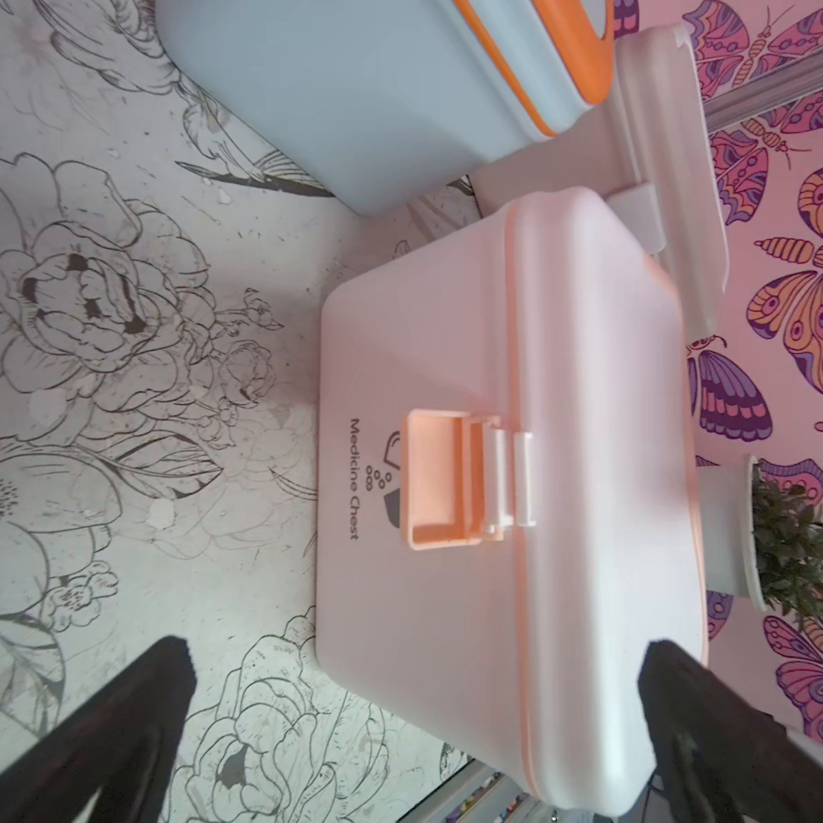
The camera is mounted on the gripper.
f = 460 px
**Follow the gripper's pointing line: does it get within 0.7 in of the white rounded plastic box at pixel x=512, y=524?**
Nope

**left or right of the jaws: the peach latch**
right

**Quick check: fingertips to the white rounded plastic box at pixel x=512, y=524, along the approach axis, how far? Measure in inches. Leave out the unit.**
3

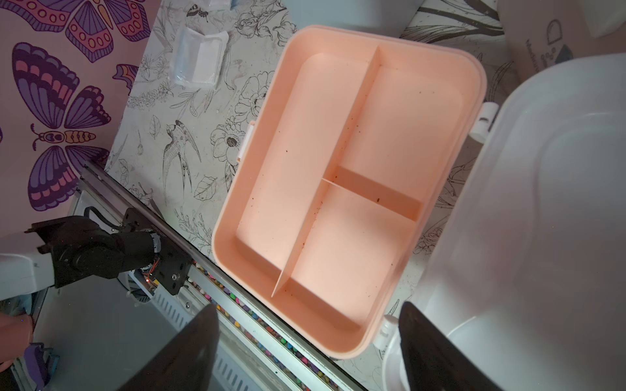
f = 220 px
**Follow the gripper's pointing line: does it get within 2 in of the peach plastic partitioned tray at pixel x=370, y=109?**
Nope

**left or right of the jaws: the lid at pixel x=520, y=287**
right

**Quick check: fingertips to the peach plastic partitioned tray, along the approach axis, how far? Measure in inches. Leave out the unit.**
5

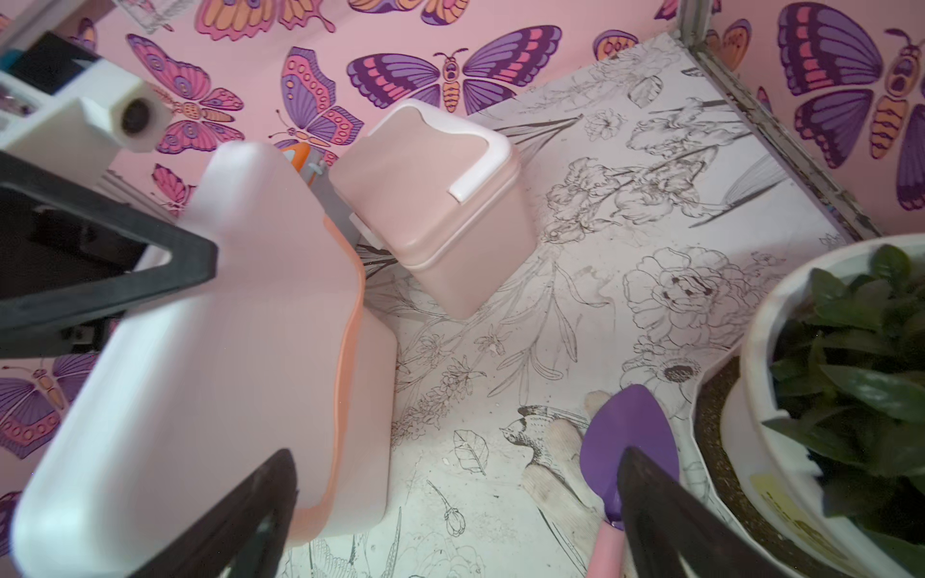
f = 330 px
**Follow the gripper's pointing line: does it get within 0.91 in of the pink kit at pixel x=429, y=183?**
Nope

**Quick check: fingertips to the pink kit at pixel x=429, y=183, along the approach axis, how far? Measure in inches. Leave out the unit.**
11

